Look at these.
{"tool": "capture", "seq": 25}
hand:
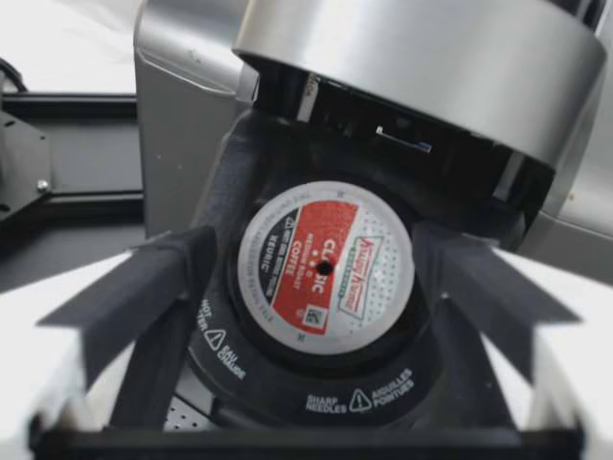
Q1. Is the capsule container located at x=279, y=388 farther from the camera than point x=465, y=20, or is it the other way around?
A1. capsule container located at x=279, y=388

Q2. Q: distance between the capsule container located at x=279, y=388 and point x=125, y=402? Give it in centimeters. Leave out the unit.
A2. 8.3

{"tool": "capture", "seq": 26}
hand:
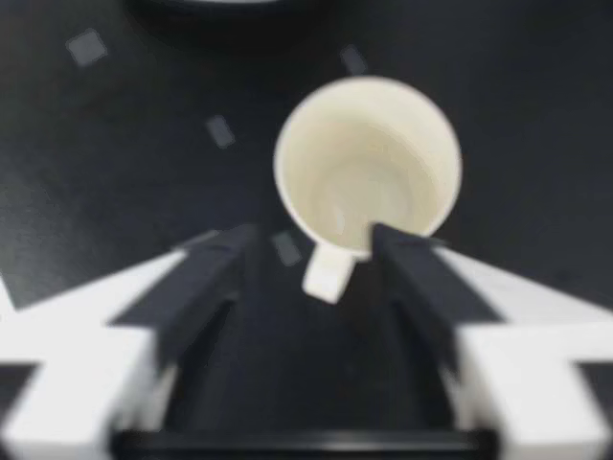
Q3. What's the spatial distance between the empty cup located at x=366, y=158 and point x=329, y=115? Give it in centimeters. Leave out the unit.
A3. 6.0

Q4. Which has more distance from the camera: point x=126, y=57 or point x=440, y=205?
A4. point x=126, y=57

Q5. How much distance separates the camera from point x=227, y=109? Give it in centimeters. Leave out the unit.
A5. 36.0

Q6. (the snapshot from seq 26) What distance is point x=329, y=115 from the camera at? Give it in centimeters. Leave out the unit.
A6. 29.4

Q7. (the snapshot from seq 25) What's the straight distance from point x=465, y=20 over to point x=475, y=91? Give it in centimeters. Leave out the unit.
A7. 1.5

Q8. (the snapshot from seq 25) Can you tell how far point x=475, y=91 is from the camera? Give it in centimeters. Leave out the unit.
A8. 13.6

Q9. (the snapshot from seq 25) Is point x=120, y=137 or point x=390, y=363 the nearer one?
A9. point x=390, y=363

